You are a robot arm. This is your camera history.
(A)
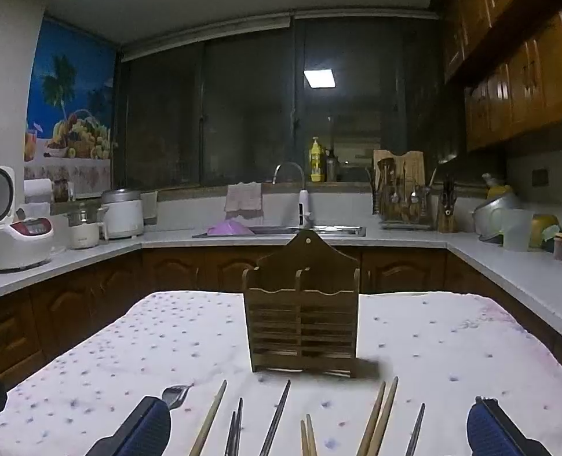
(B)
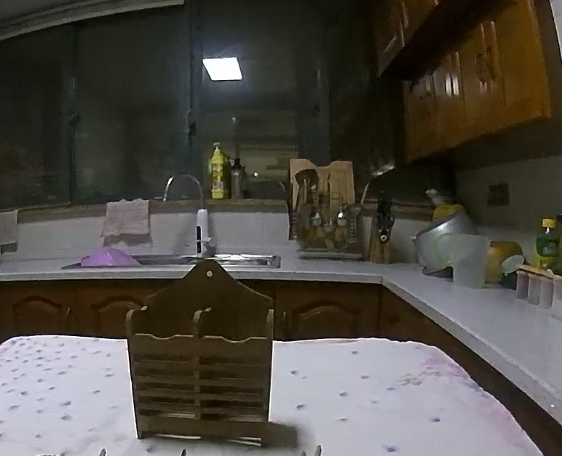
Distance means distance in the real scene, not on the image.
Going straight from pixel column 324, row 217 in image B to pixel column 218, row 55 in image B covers 1.05 m.
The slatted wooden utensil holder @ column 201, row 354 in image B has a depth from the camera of 0.42 m.
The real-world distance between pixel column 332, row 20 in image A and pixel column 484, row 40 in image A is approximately 1.20 m.
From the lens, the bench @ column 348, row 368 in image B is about 0.66 m away.
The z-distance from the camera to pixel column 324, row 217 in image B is 1.84 m.
